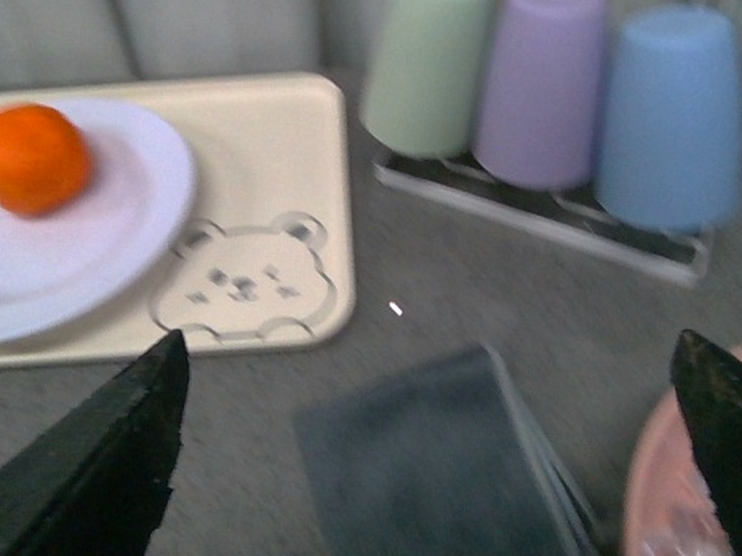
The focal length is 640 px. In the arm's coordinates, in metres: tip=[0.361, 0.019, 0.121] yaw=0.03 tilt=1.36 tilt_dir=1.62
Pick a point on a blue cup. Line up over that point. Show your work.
Blue cup: pixel (669, 119)
Going straight down, the gripper lands: below the picture
Gap right in the picture ≈ 0.140 m
Gap up in the picture ≈ 0.214 m
Picture right, in the arm's axes = (cos(yaw), sin(yaw)) = (cos(0.03), sin(0.03)) = (1.000, 0.030)
Picture up, in the arm's axes = (-sin(yaw), cos(yaw)) = (-0.030, 1.000)
Move = gap right · picture right + gap up · picture up = 0.140 · (1.000, 0.030) + 0.214 · (-0.030, 1.000) = (0.134, 0.218) m
New position = tip + move = (0.361, 0.019) + (0.134, 0.218) = (0.495, 0.237) m
Length of the move = √(0.134² + 0.218²) = 0.256 m
Lined up to begin with (within 0.02 m)? 0.256 ≥ 0.02, so no
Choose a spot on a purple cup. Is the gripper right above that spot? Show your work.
Purple cup: pixel (541, 82)
Going straight down, the gripper lands: below the picture
Gap right in the picture ≈ 0.080 m
Gap up in the picture ≈ 0.248 m
Picture right, in the arm's axes = (cos(yaw), sin(yaw)) = (cos(0.03), sin(0.03)) = (1.000, 0.030)
Picture up, in the arm's axes = (-sin(yaw), cos(yaw)) = (-0.030, 1.000)
Move = gap right · picture right + gap up · picture up = 0.080 · (1.000, 0.030) + 0.248 · (-0.030, 1.000) = (0.073, 0.250) m
New position = tip + move = (0.361, 0.019) + (0.073, 0.250) = (0.434, 0.269) m
Length of the move = √(0.073² + 0.250²) = 0.260 m
Lined up (within 0.02 m)? 0.260 ≥ 0.02, so no
